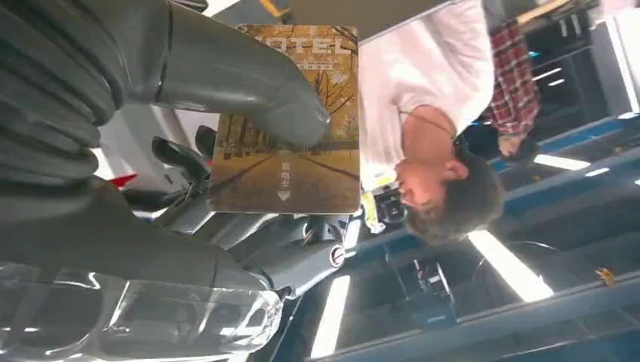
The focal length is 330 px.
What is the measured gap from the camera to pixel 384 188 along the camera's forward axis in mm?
1958

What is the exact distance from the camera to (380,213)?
77.68 inches

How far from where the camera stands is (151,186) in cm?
137.7

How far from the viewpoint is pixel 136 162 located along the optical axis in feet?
4.42

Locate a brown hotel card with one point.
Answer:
[290,162]
